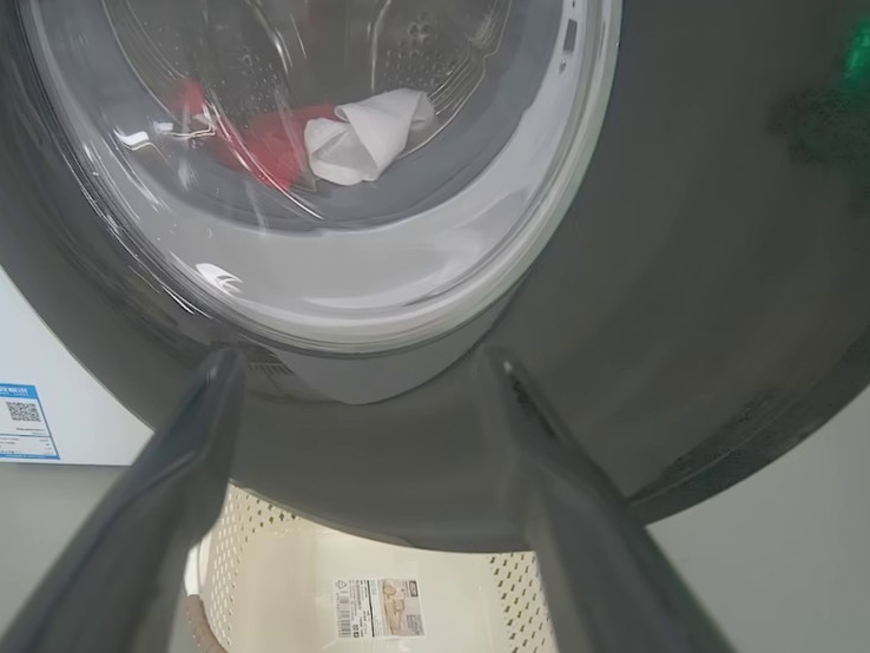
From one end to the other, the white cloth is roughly 0.111 meters.
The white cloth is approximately 0.062 meters in width.
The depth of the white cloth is 0.490 meters.
